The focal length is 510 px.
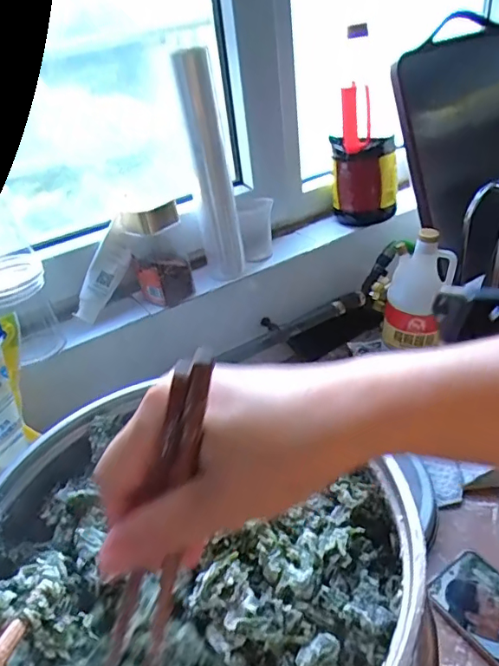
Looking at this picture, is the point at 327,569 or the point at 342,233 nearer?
the point at 327,569

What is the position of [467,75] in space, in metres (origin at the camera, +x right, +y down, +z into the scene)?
(0.344, -0.406, 0.811)

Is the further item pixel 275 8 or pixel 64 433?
pixel 275 8

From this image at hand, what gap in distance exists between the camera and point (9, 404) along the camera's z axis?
0.553 meters

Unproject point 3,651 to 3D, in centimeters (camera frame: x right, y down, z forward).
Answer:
(-8.6, 11.1, 17.9)

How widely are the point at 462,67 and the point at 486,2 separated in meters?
0.678

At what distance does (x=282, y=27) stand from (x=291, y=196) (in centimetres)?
24.1

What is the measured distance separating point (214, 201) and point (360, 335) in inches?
13.97

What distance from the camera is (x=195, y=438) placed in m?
0.189

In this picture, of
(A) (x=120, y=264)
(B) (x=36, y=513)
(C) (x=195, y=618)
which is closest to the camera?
(C) (x=195, y=618)

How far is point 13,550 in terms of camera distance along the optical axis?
33.0 centimetres

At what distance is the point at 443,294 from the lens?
0.289 metres

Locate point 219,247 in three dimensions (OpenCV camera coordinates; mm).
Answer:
(-44, -126, 757)

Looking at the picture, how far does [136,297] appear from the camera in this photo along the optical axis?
75.8 centimetres

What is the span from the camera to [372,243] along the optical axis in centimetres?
86.0

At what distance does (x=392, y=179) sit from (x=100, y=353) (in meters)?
0.523

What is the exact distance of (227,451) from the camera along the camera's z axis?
18.7 cm

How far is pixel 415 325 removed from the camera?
29.66 inches

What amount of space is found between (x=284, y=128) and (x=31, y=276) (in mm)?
449

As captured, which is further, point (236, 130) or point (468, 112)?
point (468, 112)

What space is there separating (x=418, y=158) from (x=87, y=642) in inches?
29.91

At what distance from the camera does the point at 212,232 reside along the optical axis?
749 mm

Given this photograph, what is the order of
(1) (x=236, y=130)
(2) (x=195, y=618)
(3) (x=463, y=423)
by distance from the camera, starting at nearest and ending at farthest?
(3) (x=463, y=423), (2) (x=195, y=618), (1) (x=236, y=130)
